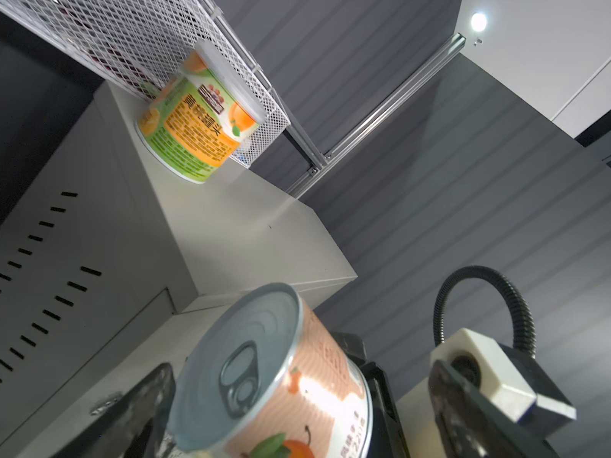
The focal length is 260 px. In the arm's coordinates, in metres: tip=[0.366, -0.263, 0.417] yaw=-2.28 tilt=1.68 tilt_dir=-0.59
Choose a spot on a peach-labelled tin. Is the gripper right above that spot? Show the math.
Peach-labelled tin: at (270, 376)
Spot straight below the gripper: (295, 380)
Gap right in the image ≈ -0.008 m
Gap up in the image ≈ 0.000 m
Image right, in the arm's axes = (cos(yaw), sin(yaw)) = (cos(-2.28), sin(-2.28)) = (-0.651, -0.759)
Image up, in the arm's axes = (-sin(yaw), cos(yaw)) = (0.759, -0.651)
Move = gap right × image right + gap up × image up = -0.008 × (-0.651, -0.759) + 0.000 × (0.759, -0.651) = (0.005, 0.006) m
New position = tip + move = (0.366, -0.263) + (0.005, 0.006) = (0.371, -0.257) m
Length of the move = √(0.005² + 0.006²) = 0.008 m
Lined up (within 0.02 m)? 0.008 < 0.02, so yes
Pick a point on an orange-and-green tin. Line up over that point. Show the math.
Orange-and-green tin: at (198, 115)
Spot straight below the gripper: (295, 380)
Gap right in the image ≈ -0.123 m
Gap up in the image ≈ 0.141 m
Image right, in the arm's axes = (cos(yaw), sin(yaw)) = (cos(-2.28), sin(-2.28)) = (-0.651, -0.759)
Image up, in the arm's axes = (-sin(yaw), cos(yaw)) = (0.759, -0.651)
Move = gap right × image right + gap up × image up = -0.123 × (-0.651, -0.759) + 0.141 × (0.759, -0.651) = (0.187, 0.002) m
New position = tip + move = (0.366, -0.263) + (0.187, 0.002) = (0.553, -0.261) m
Length of the move = √(0.187² + 0.002²) = 0.187 m
Lined up already (within 0.02 m)? 0.187 ≥ 0.02, so no
